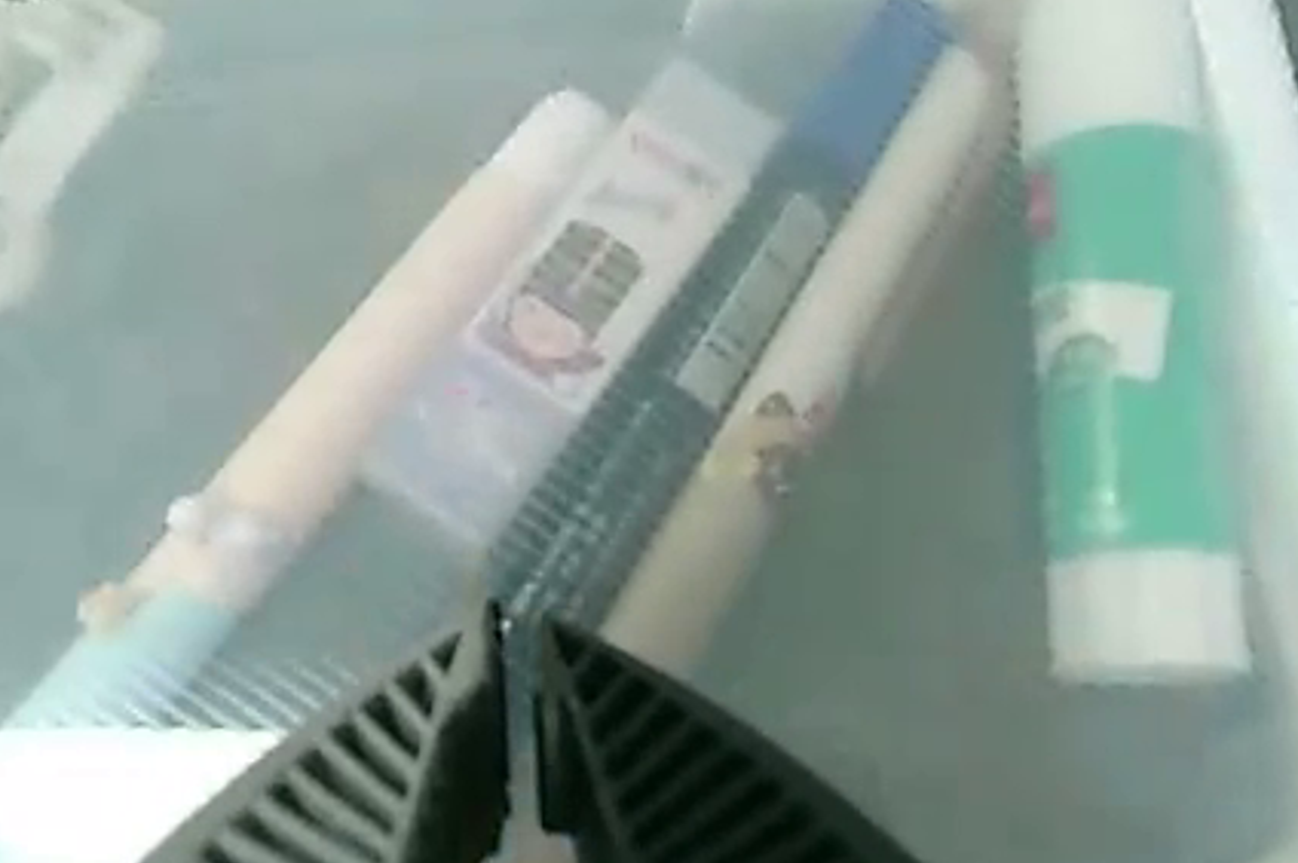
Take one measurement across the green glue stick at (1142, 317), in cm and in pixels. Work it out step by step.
True span ≈ 1.9 cm
Edge pixels: (1035, 325), (1212, 313)
Span in pixels = √((1212 - 1035)² + (325 - 313)²) = 177 px
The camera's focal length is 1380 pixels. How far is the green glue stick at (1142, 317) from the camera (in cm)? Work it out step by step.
Depth = focal length · true span / span in pixels = 1380 · 1.9 / 177 = 14.8 cm
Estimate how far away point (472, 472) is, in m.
0.15
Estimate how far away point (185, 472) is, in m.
0.15
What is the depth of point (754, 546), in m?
0.15
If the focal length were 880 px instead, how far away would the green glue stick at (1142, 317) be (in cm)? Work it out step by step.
Depth = focal length · true span / span in pixels = 880 · 1.9 / 177 = 9.4 cm
